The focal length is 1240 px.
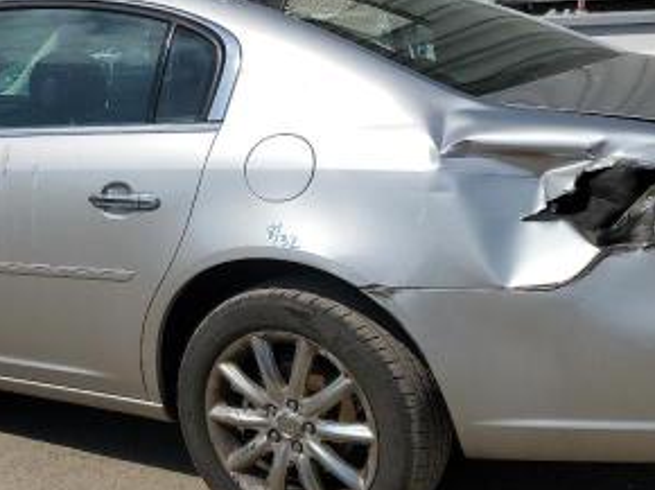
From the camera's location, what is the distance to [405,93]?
10.4 feet

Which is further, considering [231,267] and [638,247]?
[231,267]

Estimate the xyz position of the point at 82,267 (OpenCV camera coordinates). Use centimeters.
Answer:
(-71, 7, 358)

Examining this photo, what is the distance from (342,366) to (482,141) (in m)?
0.67

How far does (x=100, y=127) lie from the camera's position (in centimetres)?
361

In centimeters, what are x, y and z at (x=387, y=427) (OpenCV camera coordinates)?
(15, 46, 312)

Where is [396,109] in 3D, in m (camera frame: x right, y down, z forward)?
(0.17, -0.34, 3.14)

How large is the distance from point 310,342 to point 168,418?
677 mm

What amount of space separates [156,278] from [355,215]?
66 centimetres

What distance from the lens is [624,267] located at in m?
2.84

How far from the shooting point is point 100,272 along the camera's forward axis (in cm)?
355

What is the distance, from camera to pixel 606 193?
9.47ft

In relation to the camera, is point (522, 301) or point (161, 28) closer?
point (522, 301)

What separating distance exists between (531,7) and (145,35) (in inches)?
184

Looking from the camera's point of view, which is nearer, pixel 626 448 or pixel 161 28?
pixel 626 448

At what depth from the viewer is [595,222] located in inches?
114

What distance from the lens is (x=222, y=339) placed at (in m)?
3.34

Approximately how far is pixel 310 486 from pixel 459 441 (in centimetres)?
42

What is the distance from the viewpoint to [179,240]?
3377 mm

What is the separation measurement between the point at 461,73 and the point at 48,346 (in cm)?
148

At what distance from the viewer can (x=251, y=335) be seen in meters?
3.30
